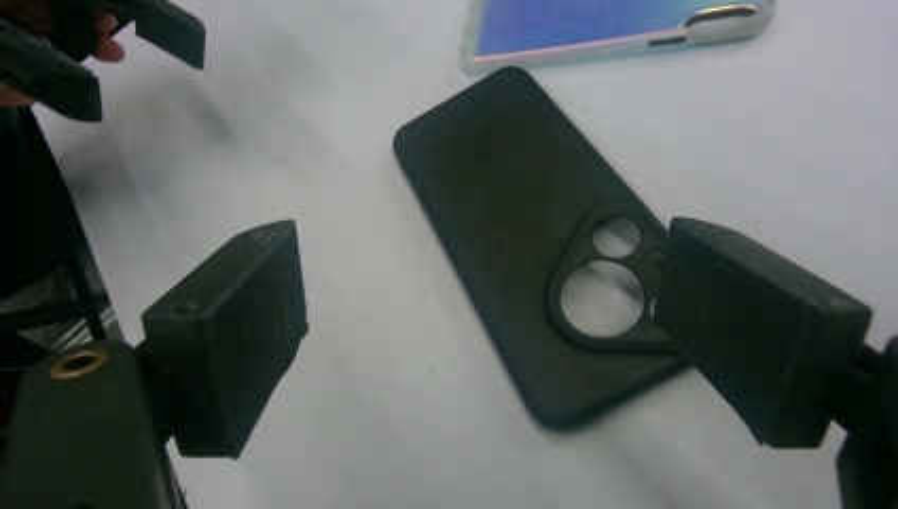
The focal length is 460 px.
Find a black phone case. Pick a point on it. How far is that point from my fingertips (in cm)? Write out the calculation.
Where the fingertips would meet: pixel (484, 289), depth ≈ 11.2 cm
Black phone case: pixel (519, 187), depth ≈ 19.6 cm
Ahead = object depth - fingertip depth = 19.6 - 11.2 = 8.4 cm
Right of the fingertips ≈ 2.2 cm
Down from the fingertips ≈ -3.7 cm
Distance = sqrt(ahead^2 + right^2 + down^2) = sqrt(8.4^2 + 2.2^2 + (-3.7)^2) = 9.4 cm
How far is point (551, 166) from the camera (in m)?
0.196
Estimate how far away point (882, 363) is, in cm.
6.6
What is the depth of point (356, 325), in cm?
20.3
